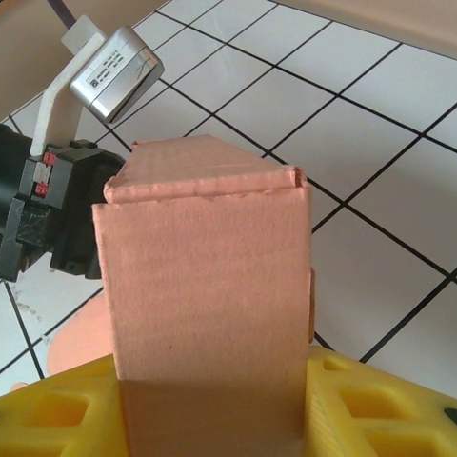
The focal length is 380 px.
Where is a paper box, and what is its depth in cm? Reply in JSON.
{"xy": [203, 224], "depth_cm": 6.7}
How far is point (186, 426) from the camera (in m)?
0.079
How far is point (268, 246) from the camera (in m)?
0.069
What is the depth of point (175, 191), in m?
0.066
